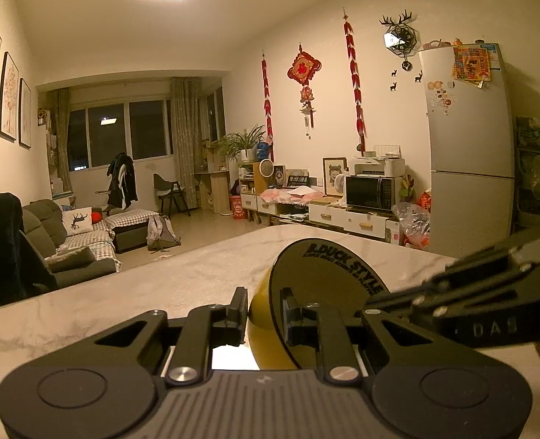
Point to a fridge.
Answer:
(470, 140)

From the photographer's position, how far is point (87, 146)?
349.7cm

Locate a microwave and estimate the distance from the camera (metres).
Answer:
[370, 191], 2.063 metres

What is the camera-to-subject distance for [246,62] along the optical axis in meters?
3.397

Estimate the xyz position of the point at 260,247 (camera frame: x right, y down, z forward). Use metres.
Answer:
(-0.016, 0.049, 0.484)

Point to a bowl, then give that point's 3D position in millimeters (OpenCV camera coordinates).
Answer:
[326, 276], at (41, 41, 192)

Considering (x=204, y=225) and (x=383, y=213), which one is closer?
(x=383, y=213)

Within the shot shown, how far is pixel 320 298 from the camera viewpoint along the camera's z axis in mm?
185

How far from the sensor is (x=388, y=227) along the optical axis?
192.9 centimetres

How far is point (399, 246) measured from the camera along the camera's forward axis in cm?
44.4

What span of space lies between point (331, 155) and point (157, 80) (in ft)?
10.946

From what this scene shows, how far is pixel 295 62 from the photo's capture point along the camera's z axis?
276.3cm

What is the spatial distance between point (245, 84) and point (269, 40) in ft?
2.447

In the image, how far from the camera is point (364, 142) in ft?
7.788

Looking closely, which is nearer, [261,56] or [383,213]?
[383,213]

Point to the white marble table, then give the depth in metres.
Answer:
(141, 287), 0.345 metres

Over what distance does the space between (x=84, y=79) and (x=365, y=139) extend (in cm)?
348.7

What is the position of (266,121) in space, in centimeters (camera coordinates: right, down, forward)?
(-3.7, -124.1, 332.3)

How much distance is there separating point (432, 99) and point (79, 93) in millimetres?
4606

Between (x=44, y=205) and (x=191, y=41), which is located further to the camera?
(x=191, y=41)

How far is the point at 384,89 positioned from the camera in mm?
2066
